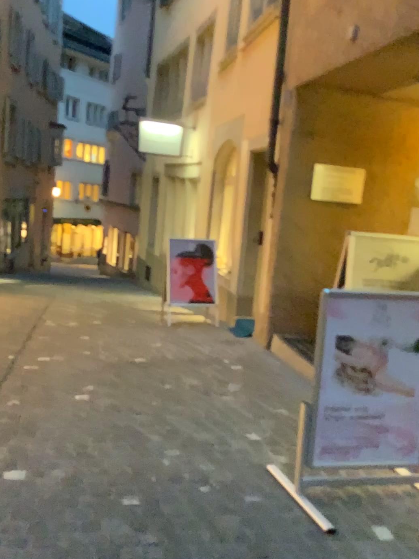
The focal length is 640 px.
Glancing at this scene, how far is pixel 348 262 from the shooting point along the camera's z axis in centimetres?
490

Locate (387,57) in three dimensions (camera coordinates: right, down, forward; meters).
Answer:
(1.21, -1.50, 4.40)

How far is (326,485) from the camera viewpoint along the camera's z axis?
3121mm

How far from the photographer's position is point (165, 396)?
449 centimetres

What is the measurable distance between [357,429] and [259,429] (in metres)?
0.95

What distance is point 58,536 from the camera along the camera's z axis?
8.14 feet

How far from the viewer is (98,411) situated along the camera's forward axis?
160 inches

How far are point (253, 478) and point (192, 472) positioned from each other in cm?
31

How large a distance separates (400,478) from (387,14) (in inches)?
112

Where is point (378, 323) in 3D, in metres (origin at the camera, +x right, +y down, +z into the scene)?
(0.81, 0.21, 3.06)

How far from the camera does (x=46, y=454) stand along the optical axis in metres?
3.31

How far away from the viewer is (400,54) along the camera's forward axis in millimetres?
4289

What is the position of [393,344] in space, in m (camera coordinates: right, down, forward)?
(0.90, 0.32, 3.10)

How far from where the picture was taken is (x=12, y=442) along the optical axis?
3448 millimetres

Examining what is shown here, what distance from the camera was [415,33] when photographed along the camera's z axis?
12.6 feet
